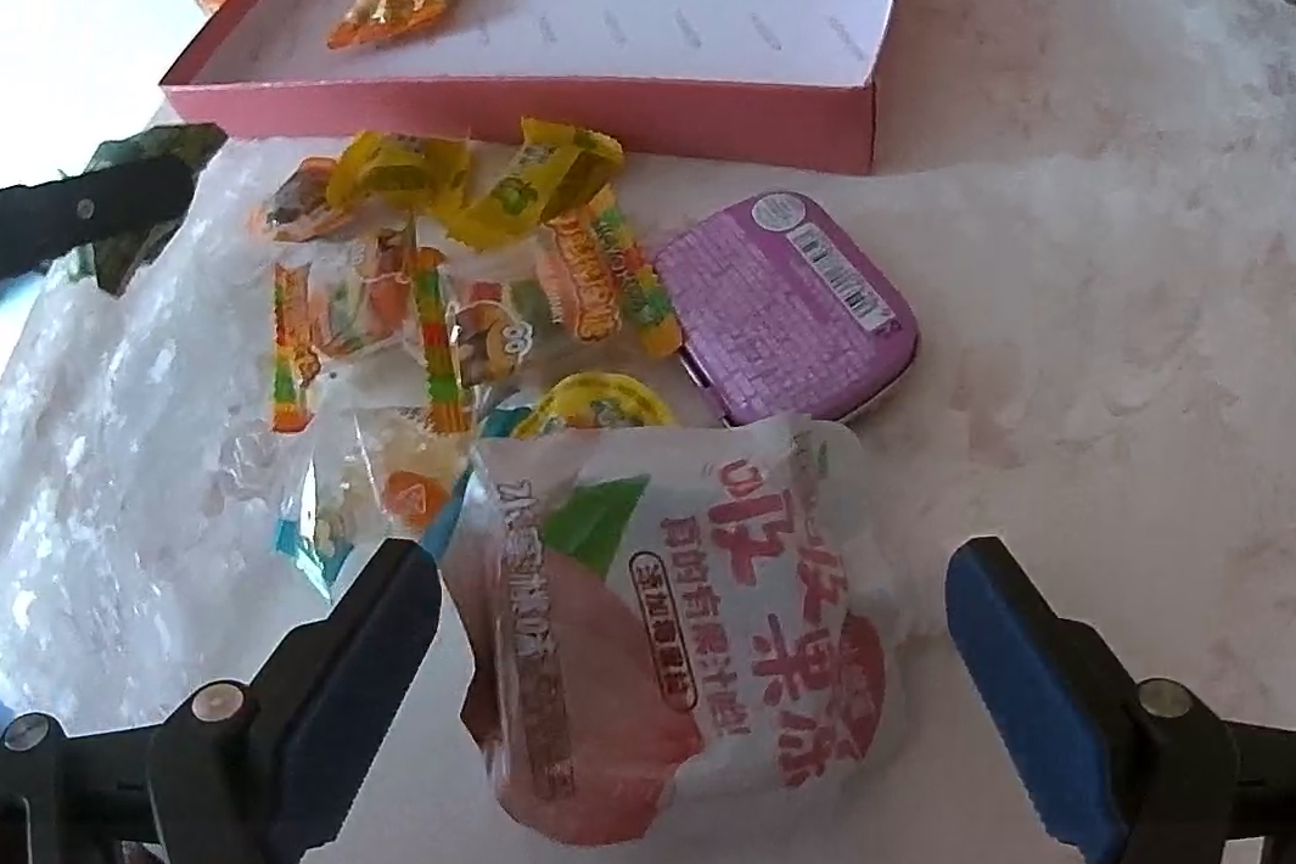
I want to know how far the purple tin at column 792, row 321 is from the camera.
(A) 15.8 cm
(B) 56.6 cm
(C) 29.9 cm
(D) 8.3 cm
(A)
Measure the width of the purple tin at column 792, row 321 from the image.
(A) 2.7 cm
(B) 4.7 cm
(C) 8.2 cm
(B)
